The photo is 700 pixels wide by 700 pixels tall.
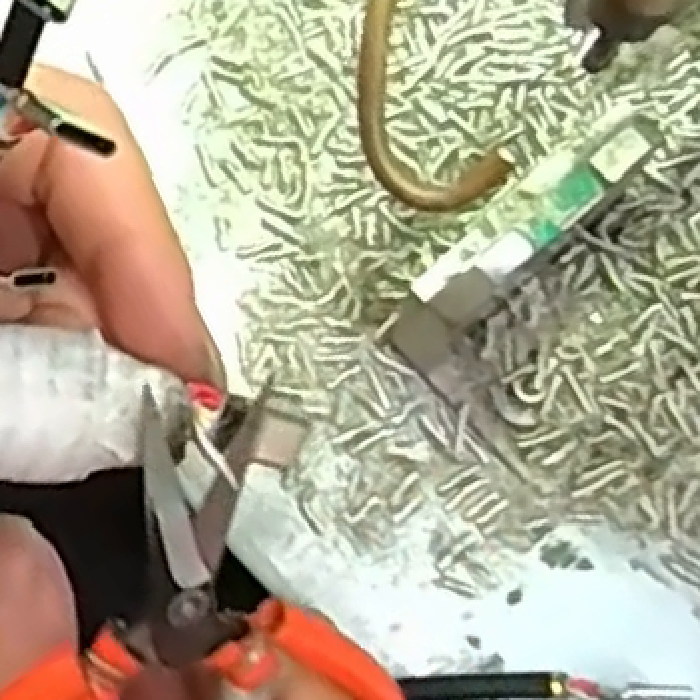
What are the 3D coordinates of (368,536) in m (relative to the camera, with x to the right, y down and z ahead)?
(0.003, 0.034, 0.226)

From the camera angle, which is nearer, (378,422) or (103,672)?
(103,672)

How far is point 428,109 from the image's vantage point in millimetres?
243

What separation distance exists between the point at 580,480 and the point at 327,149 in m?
0.080

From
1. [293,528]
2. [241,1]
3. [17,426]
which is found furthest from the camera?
[241,1]

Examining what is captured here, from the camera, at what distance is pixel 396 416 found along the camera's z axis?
0.754 ft

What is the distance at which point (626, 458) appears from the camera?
0.226 m

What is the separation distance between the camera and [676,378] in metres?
0.228

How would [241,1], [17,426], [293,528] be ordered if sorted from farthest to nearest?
[241,1], [293,528], [17,426]

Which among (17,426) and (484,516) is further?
(484,516)

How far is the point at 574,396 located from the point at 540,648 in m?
0.045

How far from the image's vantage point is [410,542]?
0.740ft

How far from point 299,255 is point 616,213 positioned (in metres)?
0.060

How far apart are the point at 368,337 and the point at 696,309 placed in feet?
0.199

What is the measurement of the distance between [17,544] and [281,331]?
0.073 m

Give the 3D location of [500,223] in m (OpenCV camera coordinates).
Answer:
(0.024, -0.020, 0.196)

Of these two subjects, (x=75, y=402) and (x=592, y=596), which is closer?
(x=75, y=402)

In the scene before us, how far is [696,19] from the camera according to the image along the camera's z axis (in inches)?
6.88

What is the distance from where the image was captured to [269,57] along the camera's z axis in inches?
9.64

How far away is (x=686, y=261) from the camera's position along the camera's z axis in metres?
0.229

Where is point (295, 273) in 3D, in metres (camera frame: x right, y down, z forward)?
(-0.010, -0.015, 0.235)

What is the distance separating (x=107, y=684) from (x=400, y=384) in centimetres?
8.4

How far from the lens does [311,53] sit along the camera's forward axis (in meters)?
0.245
